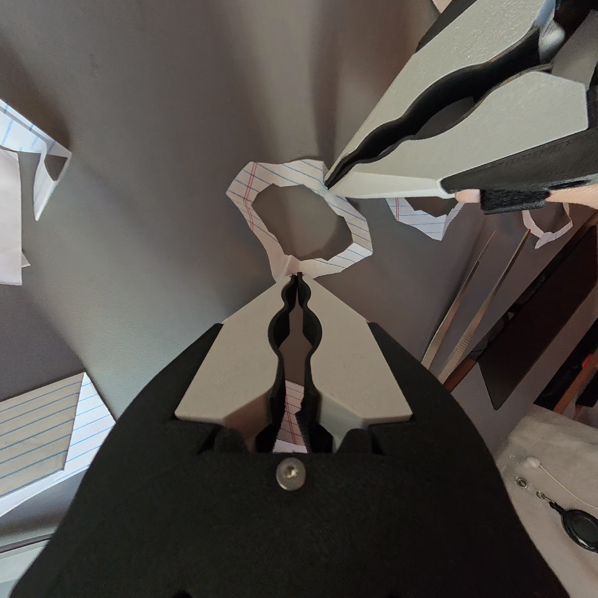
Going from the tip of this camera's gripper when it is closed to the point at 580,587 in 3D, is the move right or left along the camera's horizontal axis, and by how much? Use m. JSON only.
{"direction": "right", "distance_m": 0.256}

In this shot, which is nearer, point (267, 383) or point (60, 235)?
point (267, 383)

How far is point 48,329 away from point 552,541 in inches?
17.90

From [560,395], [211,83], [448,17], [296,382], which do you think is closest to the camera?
[448,17]

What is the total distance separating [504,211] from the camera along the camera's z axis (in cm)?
11.3

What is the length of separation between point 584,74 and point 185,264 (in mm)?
169

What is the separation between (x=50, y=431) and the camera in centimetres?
9.4

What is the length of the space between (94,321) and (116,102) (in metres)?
0.10

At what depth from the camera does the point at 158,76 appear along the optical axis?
0.357 ft

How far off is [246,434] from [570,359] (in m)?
1.95

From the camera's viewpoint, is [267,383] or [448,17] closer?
[267,383]

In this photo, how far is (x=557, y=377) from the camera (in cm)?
129.5

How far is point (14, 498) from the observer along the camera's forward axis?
0.264ft

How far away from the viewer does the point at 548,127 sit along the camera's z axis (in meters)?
0.08

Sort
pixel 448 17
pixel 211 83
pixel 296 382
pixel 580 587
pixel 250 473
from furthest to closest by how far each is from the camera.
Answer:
1. pixel 580 587
2. pixel 296 382
3. pixel 211 83
4. pixel 448 17
5. pixel 250 473

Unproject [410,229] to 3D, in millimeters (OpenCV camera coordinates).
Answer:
(84, -52, 189)

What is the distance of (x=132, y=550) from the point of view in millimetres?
41

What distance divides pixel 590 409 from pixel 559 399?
11.11 inches

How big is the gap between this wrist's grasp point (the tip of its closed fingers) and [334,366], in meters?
0.08

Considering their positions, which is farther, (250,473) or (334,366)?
(334,366)

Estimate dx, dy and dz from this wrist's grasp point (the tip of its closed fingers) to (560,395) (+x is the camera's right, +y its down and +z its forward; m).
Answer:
(1.302, 0.493, 1.098)

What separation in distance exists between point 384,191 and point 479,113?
0.139ft

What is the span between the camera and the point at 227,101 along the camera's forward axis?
0.400 ft

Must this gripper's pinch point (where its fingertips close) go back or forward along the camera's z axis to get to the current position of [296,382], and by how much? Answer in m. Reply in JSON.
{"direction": "forward", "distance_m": 0.019}

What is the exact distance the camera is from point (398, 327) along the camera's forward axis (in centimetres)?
20.4

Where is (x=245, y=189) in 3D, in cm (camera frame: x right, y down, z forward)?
(-2.8, -5.8, 13.3)

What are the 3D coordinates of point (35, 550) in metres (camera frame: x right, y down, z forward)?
(-0.122, 0.116, 0.116)
